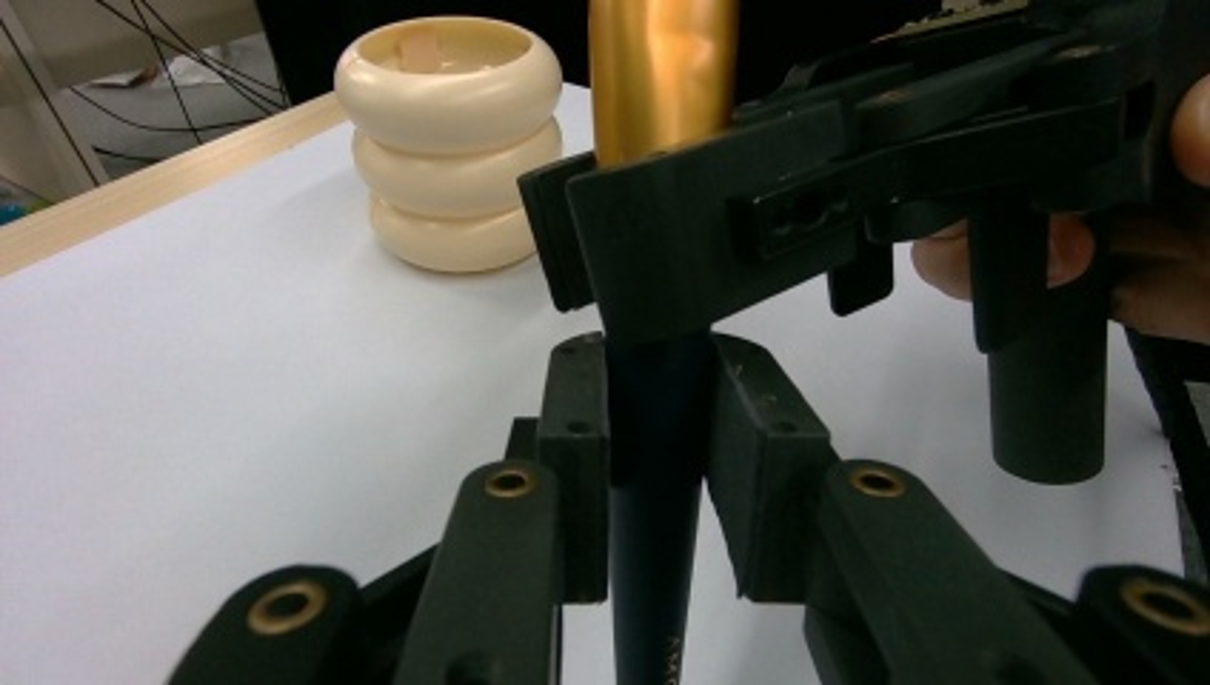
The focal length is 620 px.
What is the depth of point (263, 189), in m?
0.406
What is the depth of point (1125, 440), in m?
0.236
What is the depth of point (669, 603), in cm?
9.6
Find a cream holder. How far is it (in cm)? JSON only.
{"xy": [446, 78], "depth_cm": 26.2}
